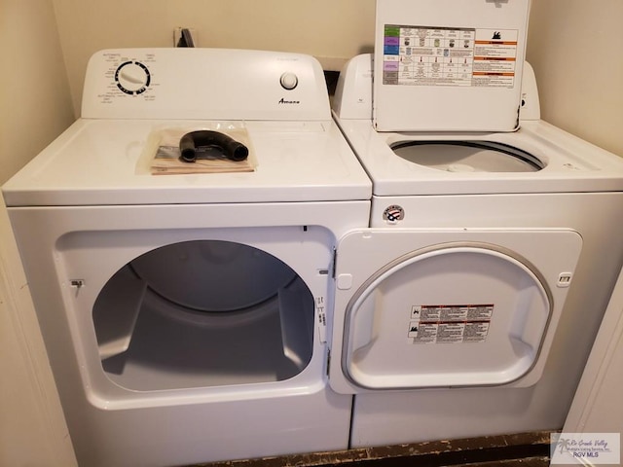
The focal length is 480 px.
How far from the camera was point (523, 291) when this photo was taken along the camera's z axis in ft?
3.51

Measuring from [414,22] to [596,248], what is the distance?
71cm

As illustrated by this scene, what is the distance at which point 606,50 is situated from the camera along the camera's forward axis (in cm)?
117

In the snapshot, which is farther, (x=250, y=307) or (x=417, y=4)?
(x=250, y=307)

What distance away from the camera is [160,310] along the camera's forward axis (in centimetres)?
142

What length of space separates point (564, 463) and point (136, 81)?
4.80 feet

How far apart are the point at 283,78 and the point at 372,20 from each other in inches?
17.0

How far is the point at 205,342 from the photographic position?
138cm

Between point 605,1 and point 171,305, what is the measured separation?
1.42 meters

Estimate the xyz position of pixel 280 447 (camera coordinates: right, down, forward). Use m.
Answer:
(-0.08, 0.55, 1.23)

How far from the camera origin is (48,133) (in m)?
1.25

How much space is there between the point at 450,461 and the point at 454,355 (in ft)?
1.10

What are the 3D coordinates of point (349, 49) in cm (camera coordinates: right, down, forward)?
(12, -59, 153)

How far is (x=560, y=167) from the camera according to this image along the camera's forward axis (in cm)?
104

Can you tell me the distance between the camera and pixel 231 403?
112 cm

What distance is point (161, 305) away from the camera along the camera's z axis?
1427 mm

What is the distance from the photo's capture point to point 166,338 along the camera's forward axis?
1366mm

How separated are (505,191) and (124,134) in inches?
34.3

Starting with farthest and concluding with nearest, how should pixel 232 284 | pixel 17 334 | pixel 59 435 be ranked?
pixel 232 284 > pixel 59 435 > pixel 17 334

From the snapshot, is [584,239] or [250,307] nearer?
[584,239]

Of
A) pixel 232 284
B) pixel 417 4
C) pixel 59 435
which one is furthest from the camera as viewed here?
pixel 232 284

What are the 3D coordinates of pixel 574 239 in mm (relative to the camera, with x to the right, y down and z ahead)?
(551, 13, 999)
